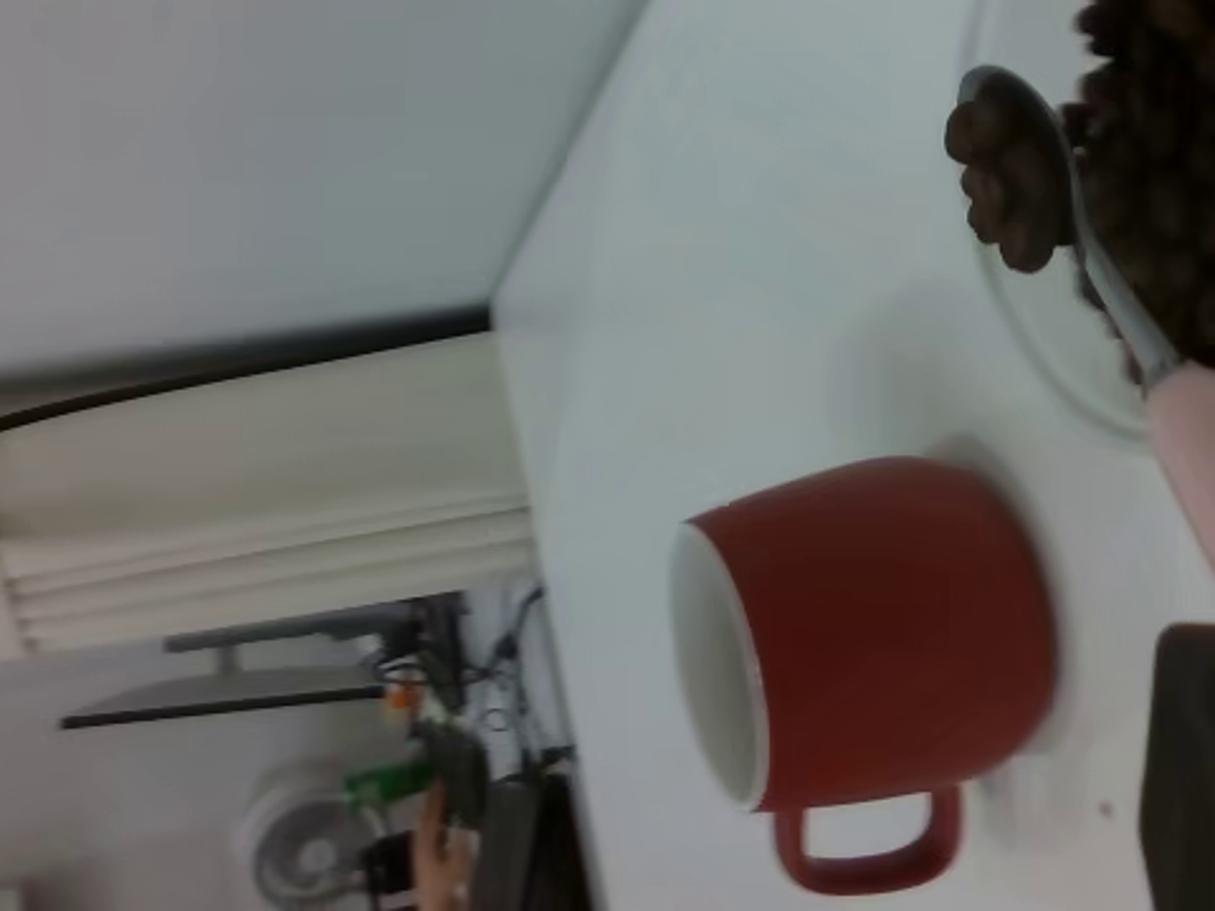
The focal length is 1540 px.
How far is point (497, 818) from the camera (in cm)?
151.3
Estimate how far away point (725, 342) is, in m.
0.616
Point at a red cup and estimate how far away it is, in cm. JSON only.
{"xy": [861, 606], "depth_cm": 38.4}
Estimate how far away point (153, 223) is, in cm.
79.9
